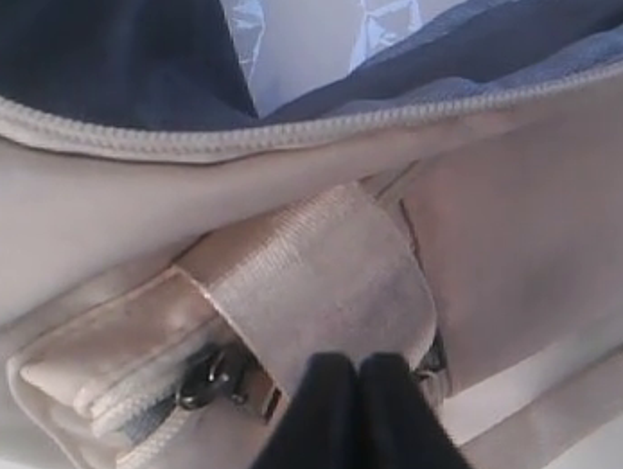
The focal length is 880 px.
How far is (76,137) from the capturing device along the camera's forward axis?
13.6 cm

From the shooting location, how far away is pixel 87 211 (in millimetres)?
141

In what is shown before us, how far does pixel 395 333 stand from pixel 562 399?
14.5 cm

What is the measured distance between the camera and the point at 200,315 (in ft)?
0.553

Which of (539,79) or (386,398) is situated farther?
(539,79)

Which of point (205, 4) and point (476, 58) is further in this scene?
point (205, 4)

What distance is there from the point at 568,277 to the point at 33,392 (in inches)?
5.74

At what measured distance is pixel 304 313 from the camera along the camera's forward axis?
0.169 meters

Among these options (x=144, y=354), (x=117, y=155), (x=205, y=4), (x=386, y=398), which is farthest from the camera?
(x=205, y=4)

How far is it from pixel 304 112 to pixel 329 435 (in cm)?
7.4

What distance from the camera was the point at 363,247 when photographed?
175mm

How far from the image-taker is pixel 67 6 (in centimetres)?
19.7

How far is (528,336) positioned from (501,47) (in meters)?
0.104

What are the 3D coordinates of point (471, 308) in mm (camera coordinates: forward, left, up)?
(231, -42, -19)

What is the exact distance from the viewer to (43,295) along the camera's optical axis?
5.76 inches

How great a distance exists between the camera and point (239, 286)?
0.163 meters

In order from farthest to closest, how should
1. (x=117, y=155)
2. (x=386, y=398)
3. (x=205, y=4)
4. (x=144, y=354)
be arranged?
(x=205, y=4), (x=144, y=354), (x=117, y=155), (x=386, y=398)

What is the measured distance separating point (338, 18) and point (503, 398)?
0.142 metres

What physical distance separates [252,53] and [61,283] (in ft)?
0.556

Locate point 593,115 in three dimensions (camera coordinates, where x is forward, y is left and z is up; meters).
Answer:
(0.224, -0.072, 0.030)

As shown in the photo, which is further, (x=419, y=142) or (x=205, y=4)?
(x=205, y=4)

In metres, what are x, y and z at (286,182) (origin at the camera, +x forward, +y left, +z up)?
(0.147, 0.004, 0.009)

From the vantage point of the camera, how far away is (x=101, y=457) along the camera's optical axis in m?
0.183
